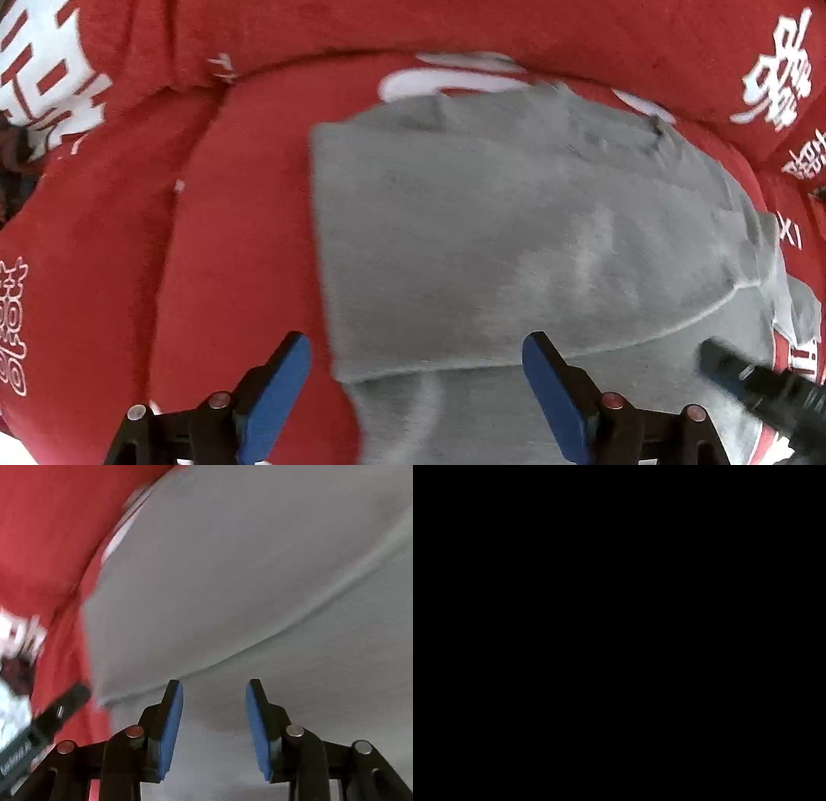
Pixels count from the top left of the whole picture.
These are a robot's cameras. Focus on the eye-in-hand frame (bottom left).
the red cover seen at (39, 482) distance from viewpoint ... 181 mm
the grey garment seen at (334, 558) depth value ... 111 mm
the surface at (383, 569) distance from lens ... 94 mm
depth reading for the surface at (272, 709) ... 85 mm
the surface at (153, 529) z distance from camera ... 219 mm
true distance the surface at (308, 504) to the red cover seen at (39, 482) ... 285 mm
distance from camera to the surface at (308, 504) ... 122 mm
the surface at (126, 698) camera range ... 228 mm
